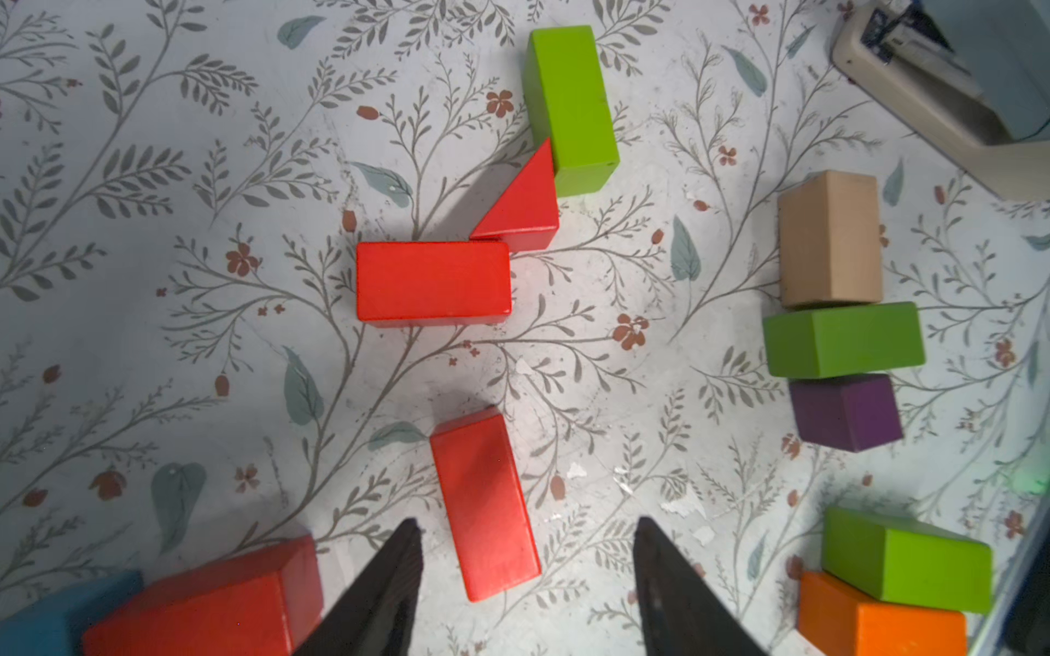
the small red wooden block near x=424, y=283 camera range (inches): 5.6
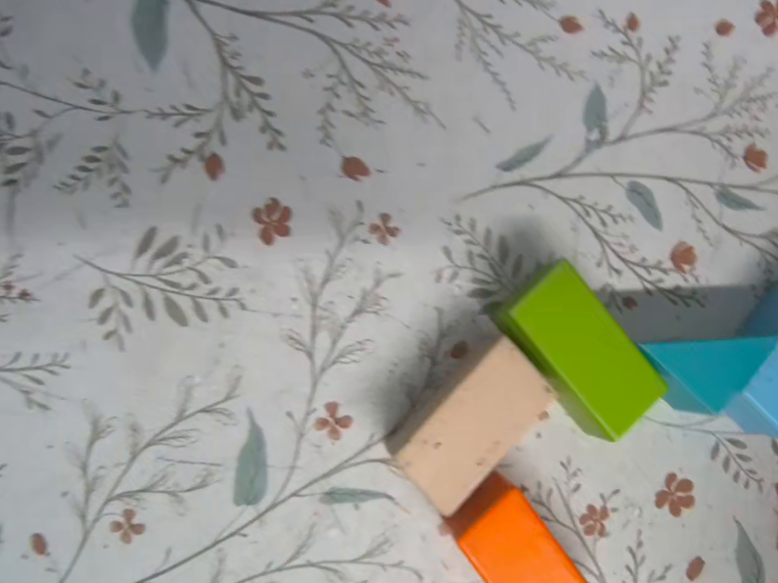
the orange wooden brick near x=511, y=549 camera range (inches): 8.7
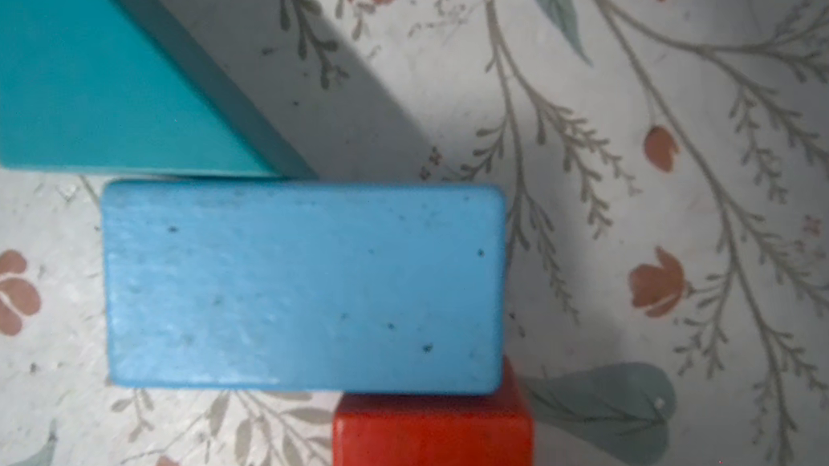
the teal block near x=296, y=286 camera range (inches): 3.0
